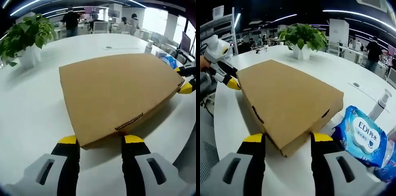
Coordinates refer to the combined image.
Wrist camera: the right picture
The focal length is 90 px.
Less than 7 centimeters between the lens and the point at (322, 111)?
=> No
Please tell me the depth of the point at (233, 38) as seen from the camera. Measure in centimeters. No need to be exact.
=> 120 centimeters
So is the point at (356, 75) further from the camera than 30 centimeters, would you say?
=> Yes
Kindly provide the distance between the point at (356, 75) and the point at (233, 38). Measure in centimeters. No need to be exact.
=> 233 centimeters
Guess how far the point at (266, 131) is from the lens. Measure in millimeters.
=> 95 millimeters
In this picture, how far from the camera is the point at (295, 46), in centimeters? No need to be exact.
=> 56 centimeters
